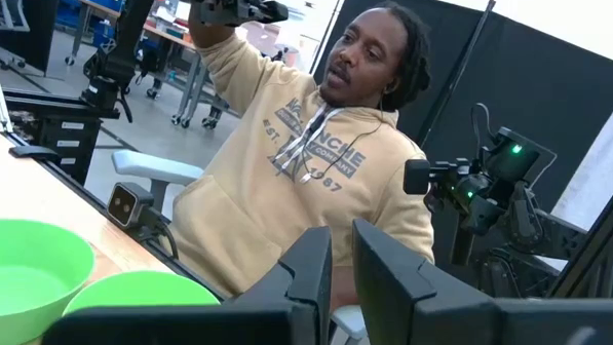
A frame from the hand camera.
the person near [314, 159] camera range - 22 inches
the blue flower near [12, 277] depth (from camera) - not in the image
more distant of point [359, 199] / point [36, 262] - point [359, 199]
